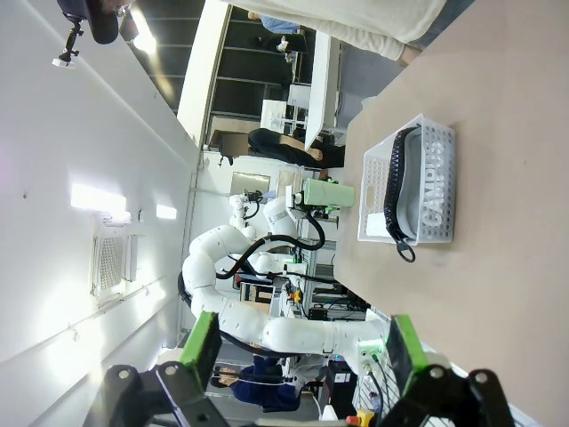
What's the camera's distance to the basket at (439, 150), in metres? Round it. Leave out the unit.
0.53

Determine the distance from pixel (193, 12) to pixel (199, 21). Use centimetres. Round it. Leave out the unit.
28

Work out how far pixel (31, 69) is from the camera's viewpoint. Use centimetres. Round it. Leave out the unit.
214

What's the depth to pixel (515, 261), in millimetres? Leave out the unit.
362

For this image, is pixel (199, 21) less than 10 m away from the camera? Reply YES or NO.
YES

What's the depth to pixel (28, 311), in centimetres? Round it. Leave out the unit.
224

